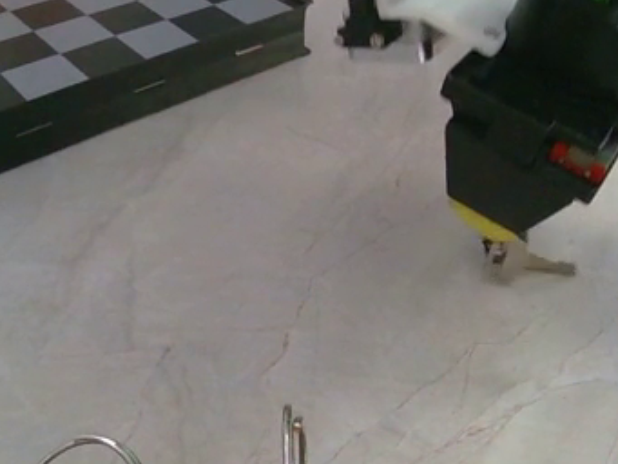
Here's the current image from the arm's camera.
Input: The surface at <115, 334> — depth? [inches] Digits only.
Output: 13
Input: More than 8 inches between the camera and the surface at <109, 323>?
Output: yes
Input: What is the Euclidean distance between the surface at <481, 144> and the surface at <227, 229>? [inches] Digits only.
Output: 6
